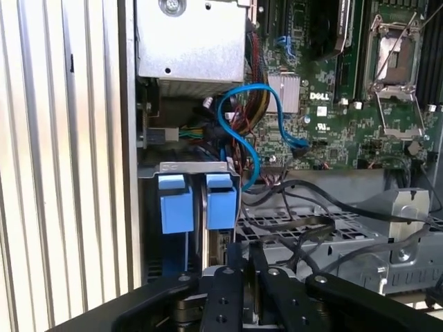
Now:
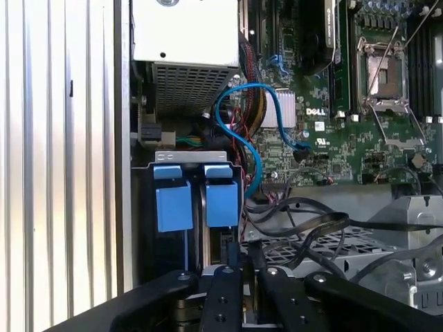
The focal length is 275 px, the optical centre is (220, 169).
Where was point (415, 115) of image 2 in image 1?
[419, 103]
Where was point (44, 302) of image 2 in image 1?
[58, 266]
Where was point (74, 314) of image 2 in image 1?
[85, 276]
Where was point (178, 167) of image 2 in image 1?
[182, 178]
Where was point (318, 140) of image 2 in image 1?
[318, 125]
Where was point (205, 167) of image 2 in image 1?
[207, 175]
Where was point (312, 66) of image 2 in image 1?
[320, 54]
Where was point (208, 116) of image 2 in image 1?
[209, 106]
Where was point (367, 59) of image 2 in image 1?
[380, 40]
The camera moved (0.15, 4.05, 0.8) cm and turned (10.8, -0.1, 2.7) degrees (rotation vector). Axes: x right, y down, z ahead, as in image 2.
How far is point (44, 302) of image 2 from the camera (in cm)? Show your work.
Match in image 1: (58, 266)
Lens distortion: small
Corrected for the turn = (58, 266) rotated by (-10.8, 0.1, -2.7) degrees = (50, 338)
Parallax in y = 338 − 302 = 36 px
Pixels from centre = 338 − 169 = 169 px
Depth = (focal length × move down − pixels from centre × move ahead) ÷ parallax = (275 × 4.05 − 169 × 0.8) ÷ 36 = (1113.75 − 135.2) ÷ 36 = 978.55 ÷ 36 = 27.2 cm
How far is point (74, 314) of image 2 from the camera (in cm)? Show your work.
Match in image 1: (85, 276)
Lens distortion: small
Corrected for the turn = (85, 276) rotated by (-10.8, 0.1, -2.7) degrees = (79, 348)
Parallax in y = 348 − 314 = 34 px
Pixels from centre = 348 − 169 = 179 px
Depth = (focal length × move down − pixels from centre × move ahead) ÷ parallax = (275 × 4.05 − 179 × 0.8) ÷ 34 = (1113.75 − 143.2) ÷ 34 = 970.55 ÷ 34 = 28.5 cm
